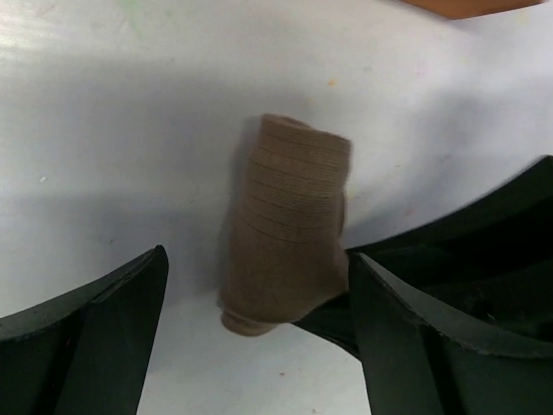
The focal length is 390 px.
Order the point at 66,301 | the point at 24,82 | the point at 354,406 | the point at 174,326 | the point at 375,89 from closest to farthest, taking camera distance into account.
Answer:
the point at 66,301 < the point at 24,82 < the point at 174,326 < the point at 375,89 < the point at 354,406

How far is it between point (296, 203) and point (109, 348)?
73mm

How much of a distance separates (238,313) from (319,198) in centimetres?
5.7

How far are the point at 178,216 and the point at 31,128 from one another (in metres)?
0.061

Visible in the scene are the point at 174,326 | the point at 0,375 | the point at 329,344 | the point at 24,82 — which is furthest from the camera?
the point at 329,344

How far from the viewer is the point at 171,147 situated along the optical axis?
15.5 cm

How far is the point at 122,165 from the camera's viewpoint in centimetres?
14.8

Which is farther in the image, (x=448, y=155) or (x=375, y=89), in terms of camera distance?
(x=448, y=155)

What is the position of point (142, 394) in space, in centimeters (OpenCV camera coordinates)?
(-6.1, 8.6, 17.7)

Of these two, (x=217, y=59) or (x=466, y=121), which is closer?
(x=217, y=59)

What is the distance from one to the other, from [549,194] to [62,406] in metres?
0.161

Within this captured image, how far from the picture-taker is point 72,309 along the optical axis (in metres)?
0.086

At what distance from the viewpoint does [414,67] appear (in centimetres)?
20.5

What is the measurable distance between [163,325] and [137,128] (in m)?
0.086

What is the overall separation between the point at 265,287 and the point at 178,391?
83 mm

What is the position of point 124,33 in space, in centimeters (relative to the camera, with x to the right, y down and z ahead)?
(-5.3, -6.1, 13.7)

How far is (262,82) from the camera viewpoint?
6.55 inches

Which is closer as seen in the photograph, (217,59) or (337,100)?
(217,59)

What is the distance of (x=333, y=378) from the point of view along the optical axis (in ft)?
0.777

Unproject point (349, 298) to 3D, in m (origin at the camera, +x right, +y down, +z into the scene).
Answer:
(0.031, 0.038, 0.165)

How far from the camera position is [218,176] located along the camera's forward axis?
168mm

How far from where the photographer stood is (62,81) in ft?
0.431

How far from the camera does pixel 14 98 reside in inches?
4.96
